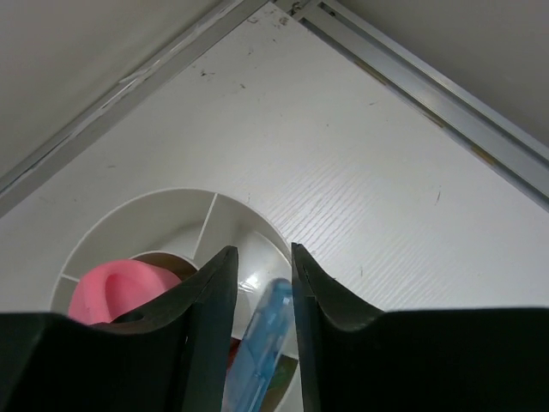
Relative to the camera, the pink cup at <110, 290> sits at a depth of 12.9cm.
